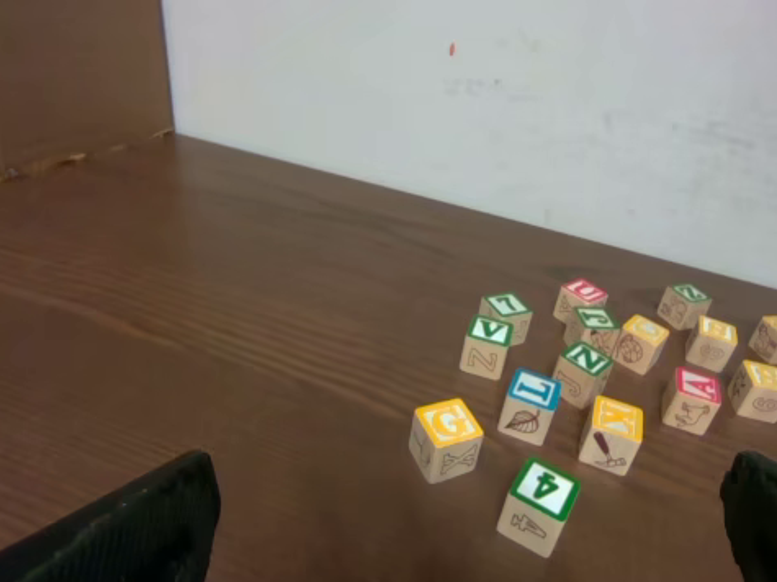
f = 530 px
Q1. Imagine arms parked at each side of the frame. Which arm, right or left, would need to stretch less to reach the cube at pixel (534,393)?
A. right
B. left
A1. A

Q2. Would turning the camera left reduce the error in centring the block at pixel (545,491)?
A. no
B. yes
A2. A

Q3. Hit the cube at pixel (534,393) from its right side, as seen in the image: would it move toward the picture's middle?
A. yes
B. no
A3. A

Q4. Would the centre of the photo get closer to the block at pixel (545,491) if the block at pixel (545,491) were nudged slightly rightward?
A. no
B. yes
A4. A

